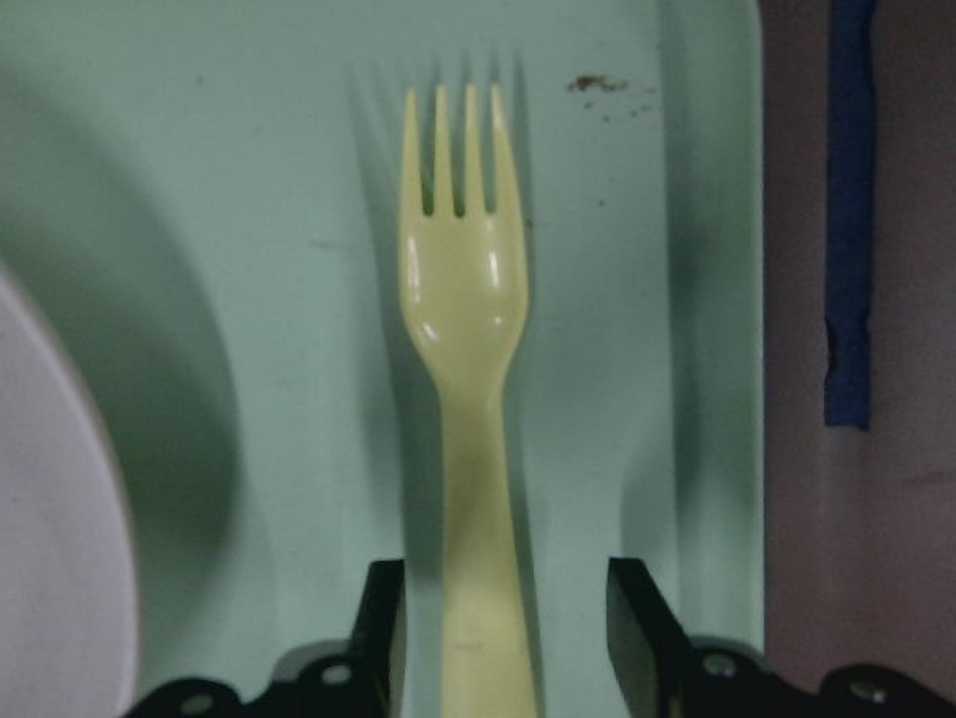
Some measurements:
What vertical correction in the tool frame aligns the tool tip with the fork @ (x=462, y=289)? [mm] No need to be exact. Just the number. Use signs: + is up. +69
